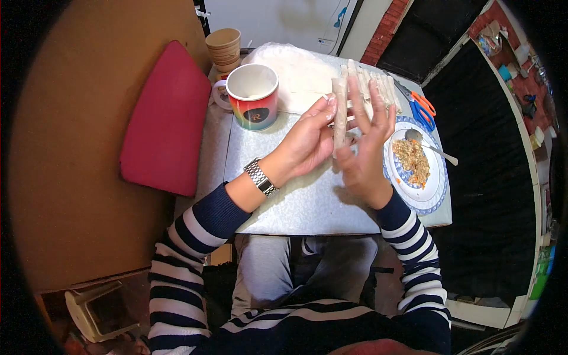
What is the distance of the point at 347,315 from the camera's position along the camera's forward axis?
0.21 metres

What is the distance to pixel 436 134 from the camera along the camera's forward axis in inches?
14.07

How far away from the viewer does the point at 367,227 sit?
0.29 metres

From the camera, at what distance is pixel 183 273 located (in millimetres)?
184

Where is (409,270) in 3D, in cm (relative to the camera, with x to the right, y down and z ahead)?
(24.2, 17.7, 25.5)

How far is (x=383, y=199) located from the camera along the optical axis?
0.777ft

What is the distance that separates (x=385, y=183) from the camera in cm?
23.1

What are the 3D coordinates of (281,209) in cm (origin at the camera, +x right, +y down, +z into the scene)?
(-0.4, 4.9, 29.1)

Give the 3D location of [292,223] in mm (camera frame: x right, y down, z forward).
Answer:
(14, 71, 286)

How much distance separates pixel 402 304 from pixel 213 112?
494 mm

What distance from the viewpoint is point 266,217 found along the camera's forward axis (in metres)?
0.28

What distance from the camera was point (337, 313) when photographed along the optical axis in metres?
0.21

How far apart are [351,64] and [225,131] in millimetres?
333

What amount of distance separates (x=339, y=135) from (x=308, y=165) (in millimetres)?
62

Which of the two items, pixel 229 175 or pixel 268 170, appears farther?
pixel 229 175

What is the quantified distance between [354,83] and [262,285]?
0.41 m

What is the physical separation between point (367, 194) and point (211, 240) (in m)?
0.22

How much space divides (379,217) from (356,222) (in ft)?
0.14

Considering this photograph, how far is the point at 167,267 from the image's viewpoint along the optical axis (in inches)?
7.14

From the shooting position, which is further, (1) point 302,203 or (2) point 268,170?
(1) point 302,203
